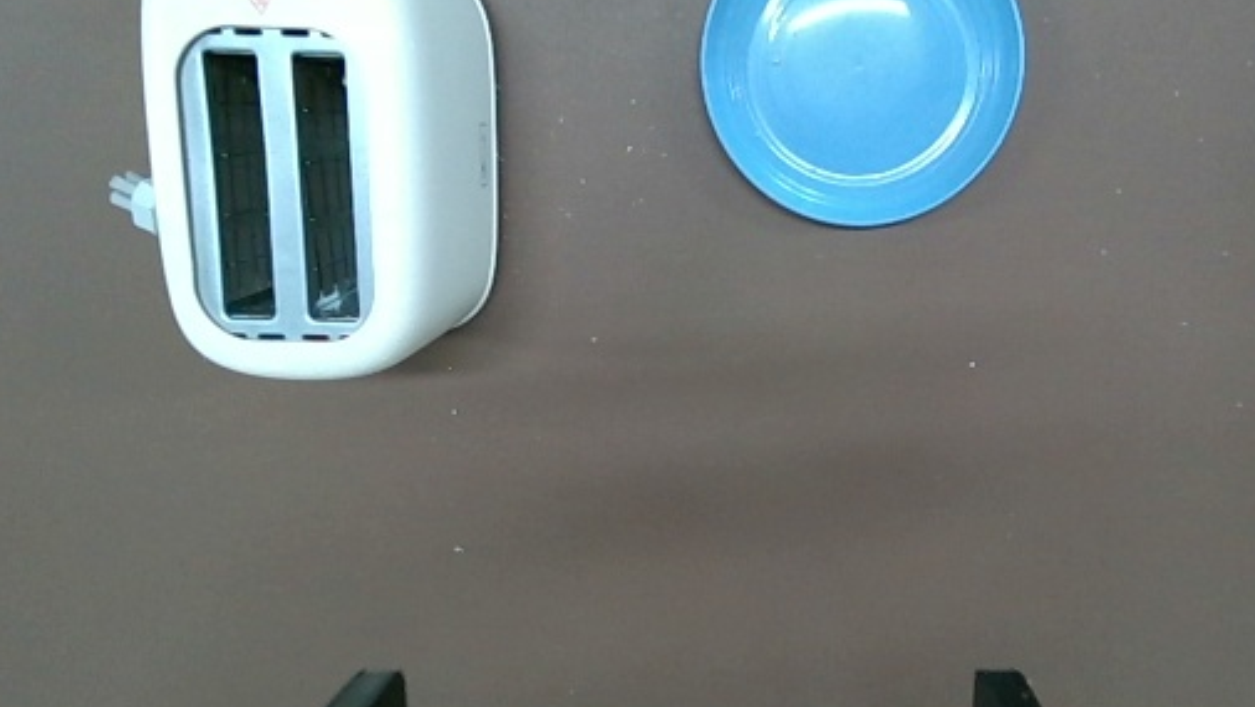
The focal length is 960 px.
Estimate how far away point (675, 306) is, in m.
0.644
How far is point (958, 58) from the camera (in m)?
0.603
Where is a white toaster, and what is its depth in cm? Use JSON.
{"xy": [318, 199], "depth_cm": 48.2}
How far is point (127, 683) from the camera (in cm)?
69.7
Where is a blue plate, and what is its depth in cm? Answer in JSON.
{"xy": [864, 26], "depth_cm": 59.9}
